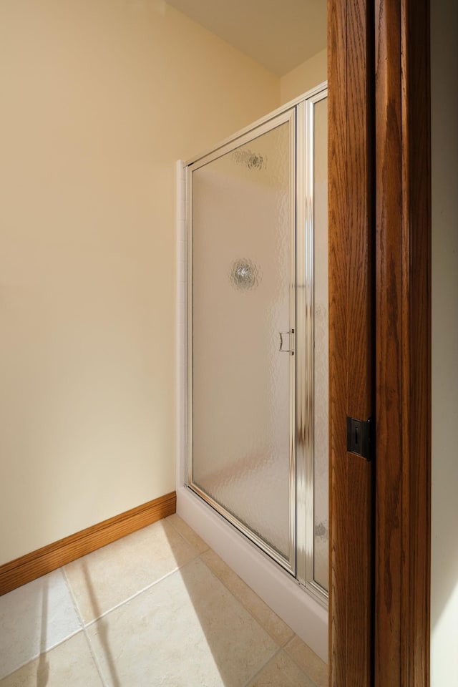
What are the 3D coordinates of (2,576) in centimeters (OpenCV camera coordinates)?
(-91, 94, 137)

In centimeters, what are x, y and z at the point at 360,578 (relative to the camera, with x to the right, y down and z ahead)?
(24, 42, 61)

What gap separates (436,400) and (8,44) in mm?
1878

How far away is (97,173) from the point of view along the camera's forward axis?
1.55m

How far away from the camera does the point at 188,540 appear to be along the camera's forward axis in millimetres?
1683

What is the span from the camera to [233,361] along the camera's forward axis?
1586 mm

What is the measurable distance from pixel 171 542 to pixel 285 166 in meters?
1.75

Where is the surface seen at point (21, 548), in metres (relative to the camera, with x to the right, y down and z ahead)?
(-0.87, 0.85, 1.42)

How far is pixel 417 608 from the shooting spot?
576mm

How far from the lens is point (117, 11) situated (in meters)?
1.58

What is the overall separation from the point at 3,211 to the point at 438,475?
1.63 metres

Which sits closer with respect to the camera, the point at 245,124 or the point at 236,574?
the point at 236,574

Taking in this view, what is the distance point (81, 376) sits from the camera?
5.11 feet

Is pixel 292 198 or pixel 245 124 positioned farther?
pixel 245 124

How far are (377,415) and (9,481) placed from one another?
4.80 ft

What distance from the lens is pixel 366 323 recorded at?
59 centimetres

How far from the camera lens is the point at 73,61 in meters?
1.46

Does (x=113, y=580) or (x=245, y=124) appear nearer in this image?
(x=113, y=580)

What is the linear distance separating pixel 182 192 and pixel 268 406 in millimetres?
1213

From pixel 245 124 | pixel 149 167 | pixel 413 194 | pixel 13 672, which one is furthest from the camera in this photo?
pixel 245 124

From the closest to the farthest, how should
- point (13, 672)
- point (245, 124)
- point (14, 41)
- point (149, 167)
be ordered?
point (13, 672), point (14, 41), point (149, 167), point (245, 124)

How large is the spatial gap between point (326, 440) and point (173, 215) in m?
1.37

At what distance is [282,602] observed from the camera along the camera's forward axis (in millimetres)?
1254
